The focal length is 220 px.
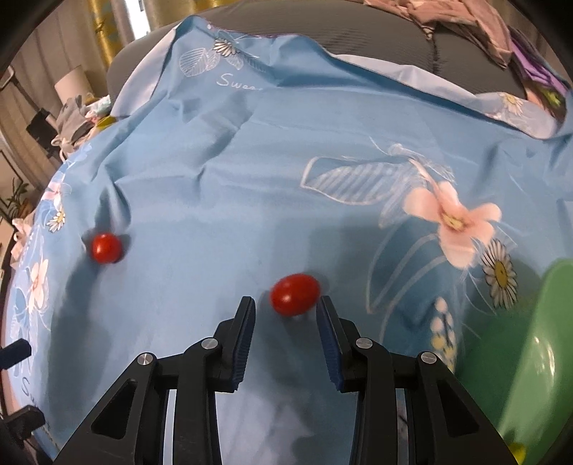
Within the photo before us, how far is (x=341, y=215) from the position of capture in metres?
0.156

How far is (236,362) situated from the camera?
0.071m

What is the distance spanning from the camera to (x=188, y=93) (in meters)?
0.291

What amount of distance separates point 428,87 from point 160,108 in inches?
18.92

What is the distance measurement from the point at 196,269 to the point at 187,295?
2.1 centimetres

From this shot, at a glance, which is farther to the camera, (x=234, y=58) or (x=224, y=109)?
(x=234, y=58)

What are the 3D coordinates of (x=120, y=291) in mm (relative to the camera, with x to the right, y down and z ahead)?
(-141, 40, 147)

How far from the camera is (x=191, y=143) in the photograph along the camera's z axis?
18.8 cm

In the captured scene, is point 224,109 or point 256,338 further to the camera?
point 224,109

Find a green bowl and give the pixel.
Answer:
(547,322)

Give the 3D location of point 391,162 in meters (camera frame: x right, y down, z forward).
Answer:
(0.083, -0.064, 0.150)

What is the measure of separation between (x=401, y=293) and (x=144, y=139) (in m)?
0.367

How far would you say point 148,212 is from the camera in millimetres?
179

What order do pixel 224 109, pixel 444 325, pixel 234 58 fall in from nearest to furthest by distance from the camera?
pixel 444 325 < pixel 224 109 < pixel 234 58

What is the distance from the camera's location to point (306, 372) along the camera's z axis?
114 millimetres

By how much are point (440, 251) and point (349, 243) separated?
0.064 meters

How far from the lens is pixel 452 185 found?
0.532 feet

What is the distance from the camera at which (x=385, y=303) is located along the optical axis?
128 millimetres
